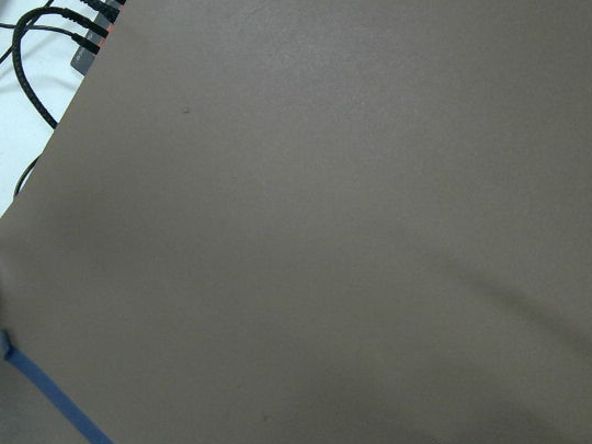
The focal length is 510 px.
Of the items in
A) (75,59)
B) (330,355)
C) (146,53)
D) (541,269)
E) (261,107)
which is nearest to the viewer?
(541,269)

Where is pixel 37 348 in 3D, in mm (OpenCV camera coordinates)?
(-159, 78, 310)

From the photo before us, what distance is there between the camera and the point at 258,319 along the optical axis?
0.267 meters

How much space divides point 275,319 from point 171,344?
0.209 ft

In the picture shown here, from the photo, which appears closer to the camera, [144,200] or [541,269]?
[541,269]

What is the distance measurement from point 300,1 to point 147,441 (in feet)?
0.843

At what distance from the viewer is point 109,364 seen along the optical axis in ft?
0.961

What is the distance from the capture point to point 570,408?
0.709 ft

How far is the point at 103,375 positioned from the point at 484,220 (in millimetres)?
226

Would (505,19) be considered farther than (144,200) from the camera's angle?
No

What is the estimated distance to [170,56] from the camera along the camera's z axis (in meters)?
0.303

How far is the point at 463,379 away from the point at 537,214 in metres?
0.082

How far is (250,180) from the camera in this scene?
277 mm

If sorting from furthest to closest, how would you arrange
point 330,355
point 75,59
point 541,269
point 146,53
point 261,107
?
point 75,59, point 146,53, point 261,107, point 330,355, point 541,269

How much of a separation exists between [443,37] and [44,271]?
0.878 feet

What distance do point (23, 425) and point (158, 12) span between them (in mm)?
266

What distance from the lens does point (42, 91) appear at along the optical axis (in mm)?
470

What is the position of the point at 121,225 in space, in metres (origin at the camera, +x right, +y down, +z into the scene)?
(-0.104, 0.002, 0.301)

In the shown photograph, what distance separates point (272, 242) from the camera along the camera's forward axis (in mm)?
269

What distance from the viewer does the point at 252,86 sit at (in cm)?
28.4

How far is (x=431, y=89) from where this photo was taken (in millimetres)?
251

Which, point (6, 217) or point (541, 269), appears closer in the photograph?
point (541, 269)

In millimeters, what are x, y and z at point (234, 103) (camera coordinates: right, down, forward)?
(-35, -67, 286)
